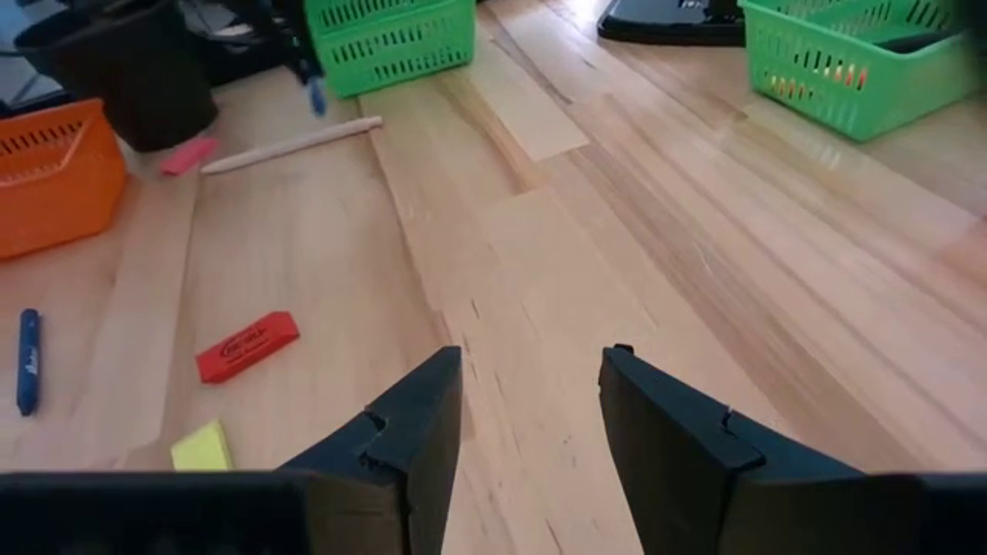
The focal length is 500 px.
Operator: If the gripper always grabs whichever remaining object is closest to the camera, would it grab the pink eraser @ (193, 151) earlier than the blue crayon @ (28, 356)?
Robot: No.
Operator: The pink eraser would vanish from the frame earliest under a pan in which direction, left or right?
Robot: Right.
